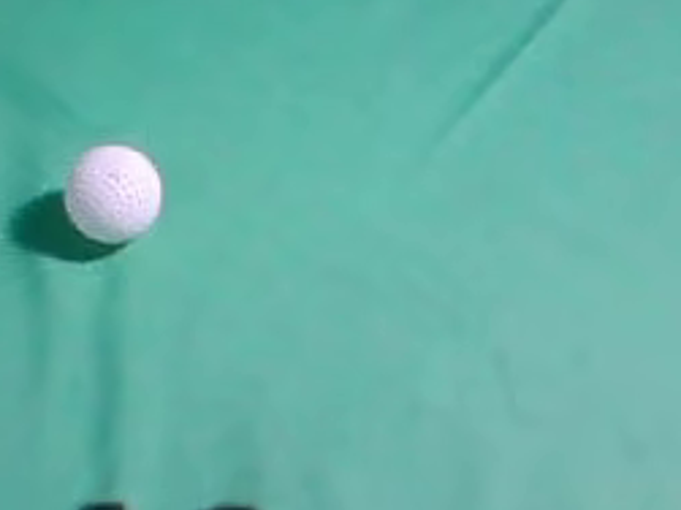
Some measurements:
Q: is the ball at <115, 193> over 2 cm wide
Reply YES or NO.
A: YES
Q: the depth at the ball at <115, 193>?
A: roughly 52.2 cm
